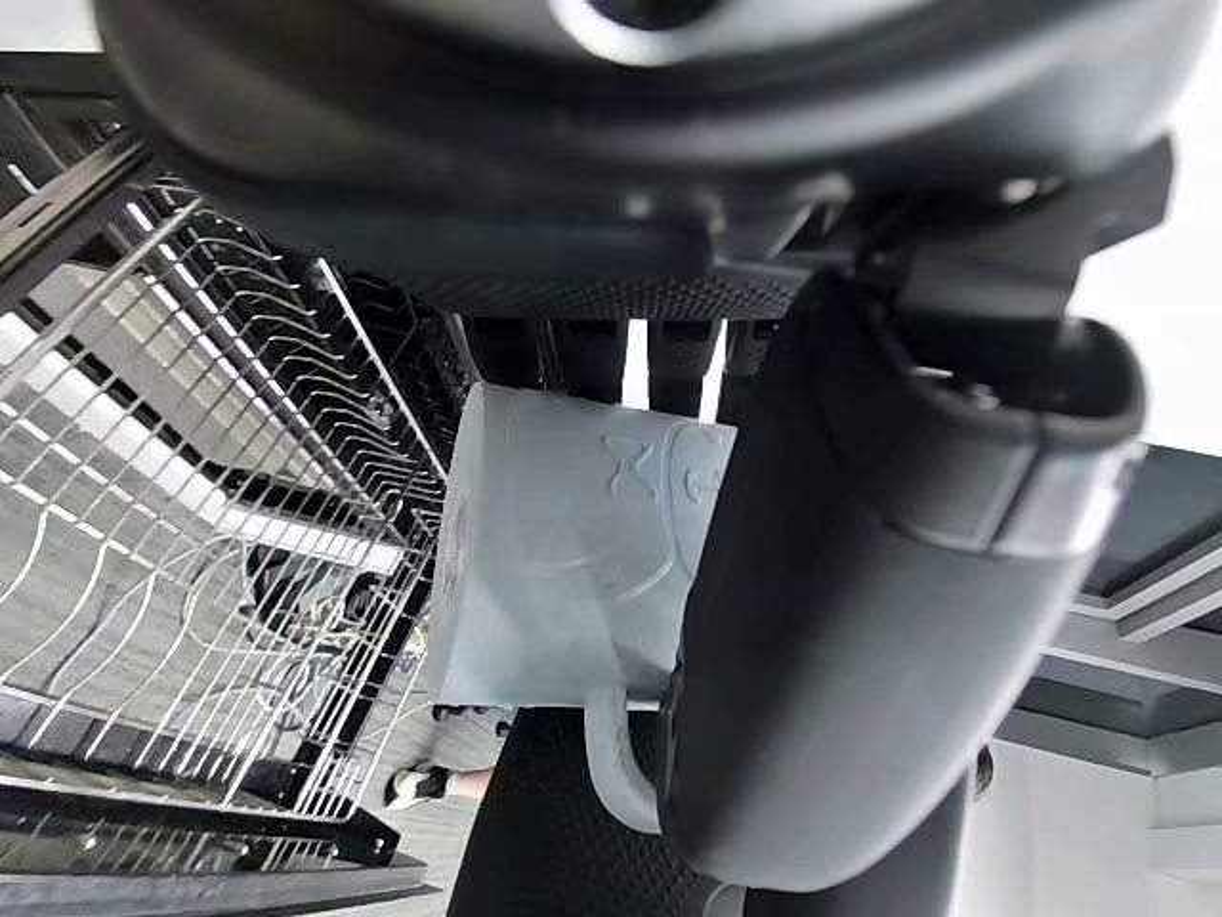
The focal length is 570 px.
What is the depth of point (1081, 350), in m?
0.049
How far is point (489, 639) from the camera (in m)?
0.105
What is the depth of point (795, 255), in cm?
5.6
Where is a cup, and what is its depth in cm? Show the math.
Location: (554, 554)
Edge pixels: (547, 705), (601, 404)
Size in the image = √((601 − 547)² + (705 − 404)²) = 306 px
Actual size ≈ 6.1 cm
Distance from the camera = focal length × actual size / size in the image = 570 × 6.1 / 306 = 11.4 cm
